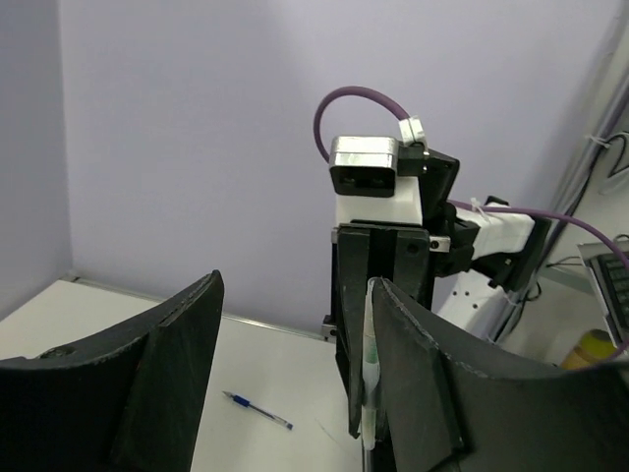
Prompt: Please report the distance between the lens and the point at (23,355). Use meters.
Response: 0.663 m

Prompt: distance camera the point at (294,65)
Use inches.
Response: 28.0 in

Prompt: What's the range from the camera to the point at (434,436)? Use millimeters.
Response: 75 mm

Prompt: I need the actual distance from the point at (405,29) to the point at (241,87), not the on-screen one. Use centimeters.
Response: 31.6 cm

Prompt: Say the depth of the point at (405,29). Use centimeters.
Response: 67.4 cm

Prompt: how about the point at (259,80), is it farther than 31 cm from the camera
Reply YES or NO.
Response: YES

